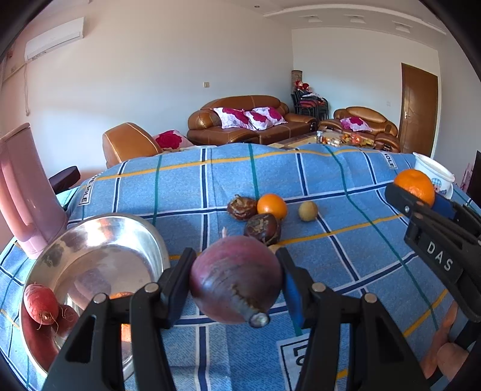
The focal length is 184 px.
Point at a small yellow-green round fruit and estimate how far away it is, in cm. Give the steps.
Location: (308, 211)
Edge pixels: (307, 201), (309, 222)
Size in the image = √((309 - 307)² + (222 - 201)²) = 21 px
True size ≈ 2.8 cm
Depth = focal length × true size / size in the image = 184 × 2.8 / 21 = 24.5 cm
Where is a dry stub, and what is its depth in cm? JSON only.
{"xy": [259, 319], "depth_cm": 6.2}
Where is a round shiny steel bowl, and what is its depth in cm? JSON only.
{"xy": [99, 259], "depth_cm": 19.1}
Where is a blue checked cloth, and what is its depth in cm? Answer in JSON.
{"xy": [331, 180], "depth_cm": 27.9}
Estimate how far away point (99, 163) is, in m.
1.762
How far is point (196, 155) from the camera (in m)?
0.295
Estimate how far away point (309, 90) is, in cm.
337.7
